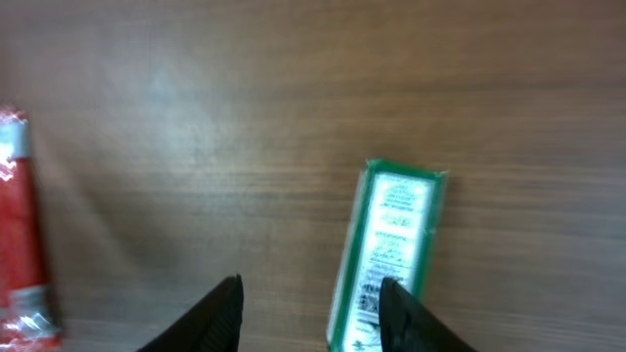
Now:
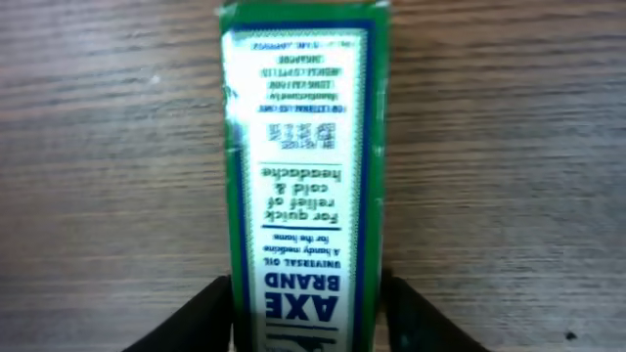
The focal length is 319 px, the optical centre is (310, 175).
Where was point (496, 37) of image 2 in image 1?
[491, 177]
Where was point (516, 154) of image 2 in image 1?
[505, 239]
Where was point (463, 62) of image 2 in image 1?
[473, 187]
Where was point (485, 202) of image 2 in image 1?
[488, 265]
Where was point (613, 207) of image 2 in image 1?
[565, 277]
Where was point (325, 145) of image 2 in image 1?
[406, 226]
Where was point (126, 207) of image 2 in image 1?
[278, 247]
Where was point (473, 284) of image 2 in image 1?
[482, 317]
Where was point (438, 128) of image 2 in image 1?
[460, 220]
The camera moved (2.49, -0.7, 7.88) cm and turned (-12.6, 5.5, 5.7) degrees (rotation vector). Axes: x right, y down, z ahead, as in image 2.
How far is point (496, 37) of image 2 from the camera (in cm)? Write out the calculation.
Same point in image 1: (491, 177)
Lens distortion: small
With the camera's turn undone = (491, 177) rotated by (12.6, -5.5, -5.7) degrees = (453, 91)
Disparity in y = 91 − 37 = 54 px
Pixels from centre = 91 − 175 = -84 px
Depth = (focal length × move down − pixels from centre × move ahead) / disparity = (319 × (-0.7) − (-84) × 7.88) / 54 = (-223.3 − (-661.92)) / 54 = 438.62 / 54 = 8.1 cm
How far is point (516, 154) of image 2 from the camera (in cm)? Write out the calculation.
Same point in image 1: (505, 239)
Lens distortion: small
With the camera's turn undone = (505, 239) rotated by (12.6, -5.5, -5.7) degrees = (465, 150)
Disparity in x = 465 − 516 = -51 px
Pixels from centre = 465 − 310 = 155 px
Depth = (focal length × move right − pixels from centre × move ahead) / disparity = (319 × 2.49 − 155 × 7.88) / (-51) = (794.31 − 1221.4) / (-51) = -427.09 / (-51) = 8.4 cm
